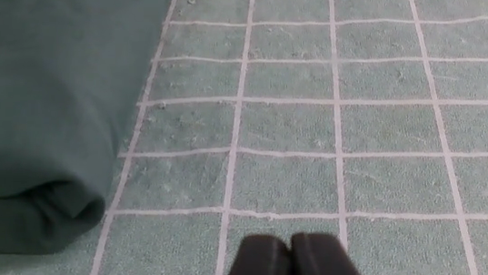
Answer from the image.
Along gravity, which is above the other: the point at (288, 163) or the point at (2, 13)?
The point at (2, 13)
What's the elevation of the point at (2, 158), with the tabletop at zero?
5.3 cm
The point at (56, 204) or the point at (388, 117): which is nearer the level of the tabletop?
The point at (388, 117)
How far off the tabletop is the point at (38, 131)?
5.3 cm
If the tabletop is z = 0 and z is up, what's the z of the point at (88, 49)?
4.9 cm
